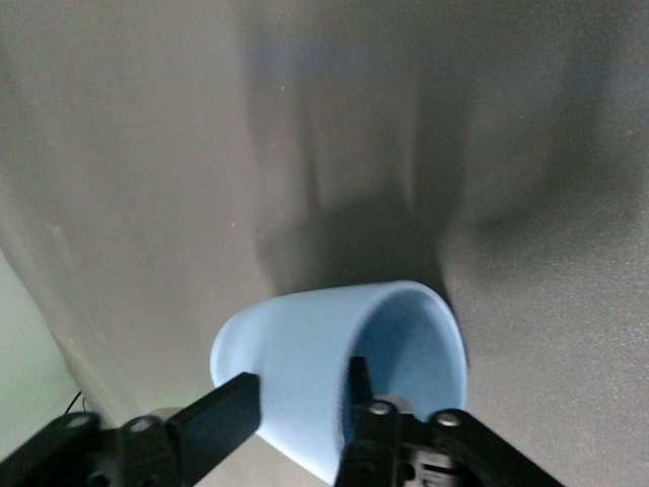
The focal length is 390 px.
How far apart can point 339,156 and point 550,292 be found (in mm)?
96

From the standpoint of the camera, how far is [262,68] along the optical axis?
0.559ft

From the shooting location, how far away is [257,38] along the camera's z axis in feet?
0.542

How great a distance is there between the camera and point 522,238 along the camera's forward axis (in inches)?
5.33

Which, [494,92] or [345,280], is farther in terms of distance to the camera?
[345,280]

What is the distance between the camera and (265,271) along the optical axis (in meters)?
0.233

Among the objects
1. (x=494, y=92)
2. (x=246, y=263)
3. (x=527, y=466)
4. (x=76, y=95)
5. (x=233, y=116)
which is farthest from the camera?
(x=76, y=95)

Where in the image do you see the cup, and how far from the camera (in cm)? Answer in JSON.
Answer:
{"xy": [335, 392], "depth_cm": 12.2}

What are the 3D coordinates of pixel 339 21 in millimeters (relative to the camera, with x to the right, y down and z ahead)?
(4, -82, 141)

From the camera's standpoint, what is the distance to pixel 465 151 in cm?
13.4

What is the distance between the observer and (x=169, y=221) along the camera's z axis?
0.276 meters

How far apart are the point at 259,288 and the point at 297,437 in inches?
4.94

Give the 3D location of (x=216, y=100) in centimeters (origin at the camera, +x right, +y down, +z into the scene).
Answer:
(-5.6, -7.3, 19.6)

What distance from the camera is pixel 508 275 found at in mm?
144

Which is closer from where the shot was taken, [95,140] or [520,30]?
[520,30]

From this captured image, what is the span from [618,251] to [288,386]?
113 millimetres

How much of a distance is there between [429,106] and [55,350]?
0.823 metres

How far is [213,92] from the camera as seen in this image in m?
0.195
